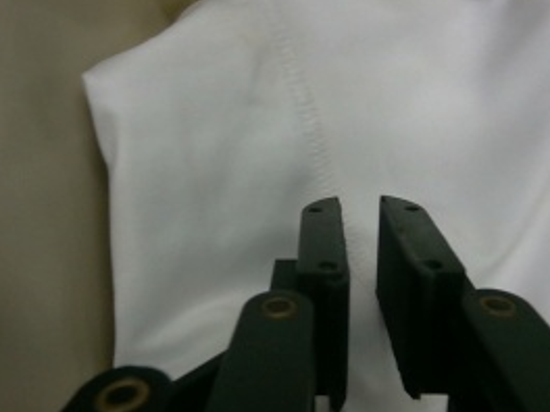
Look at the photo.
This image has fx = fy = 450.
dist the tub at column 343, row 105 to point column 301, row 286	No tub in this image
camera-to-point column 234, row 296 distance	5 in
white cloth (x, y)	column 509, row 142
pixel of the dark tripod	Not in this picture
